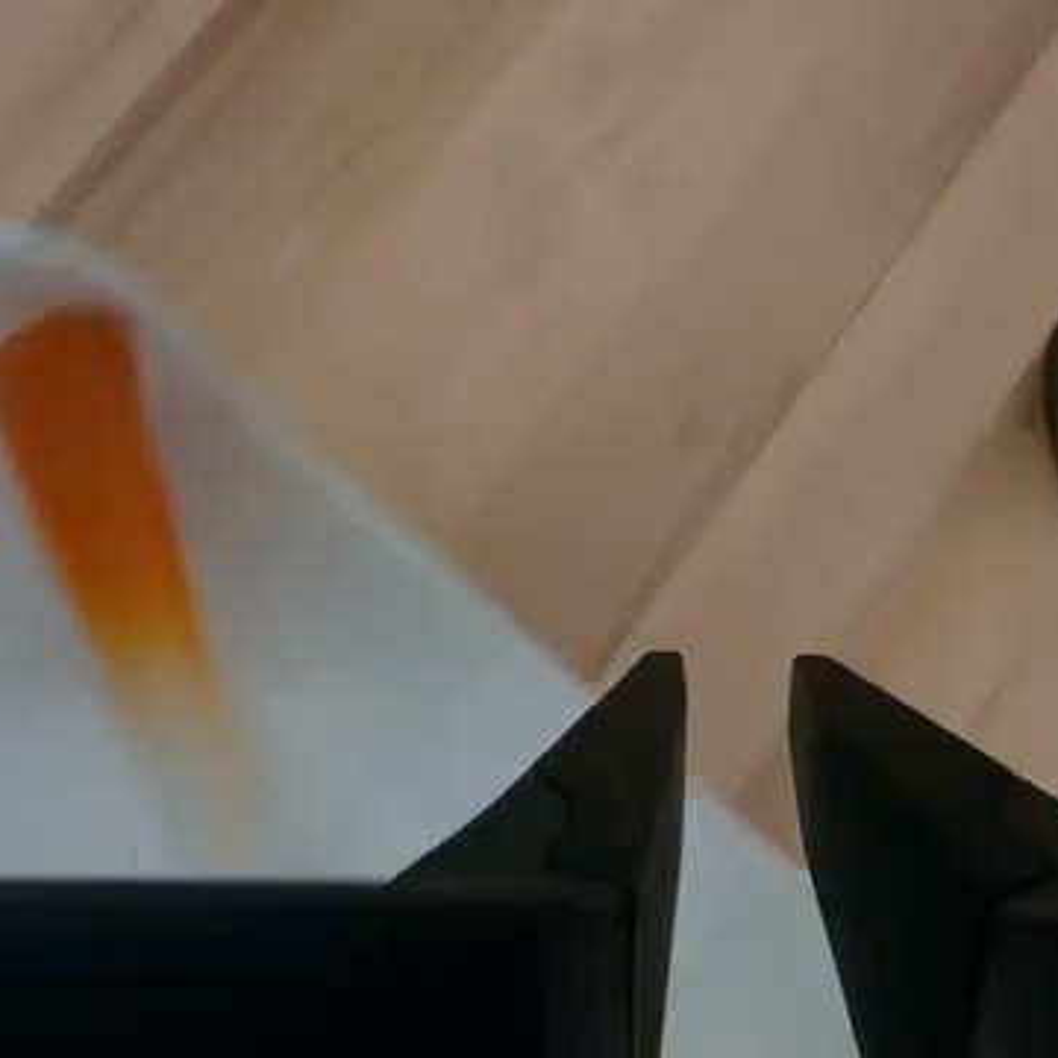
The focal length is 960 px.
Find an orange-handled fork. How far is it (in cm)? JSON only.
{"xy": [98, 504], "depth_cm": 17.3}
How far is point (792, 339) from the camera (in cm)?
22.2
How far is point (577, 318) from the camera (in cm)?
20.3
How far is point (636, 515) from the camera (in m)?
0.21
